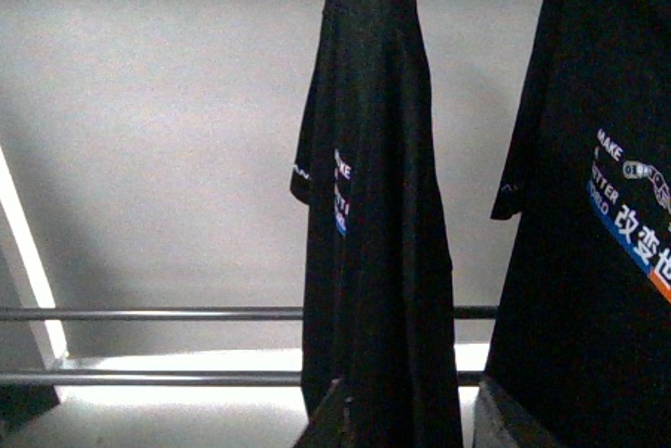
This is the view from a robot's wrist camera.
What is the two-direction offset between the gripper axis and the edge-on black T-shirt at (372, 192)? Right: 0.003 m, down: 0.064 m.
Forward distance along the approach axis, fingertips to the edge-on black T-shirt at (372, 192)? 0.231 m.
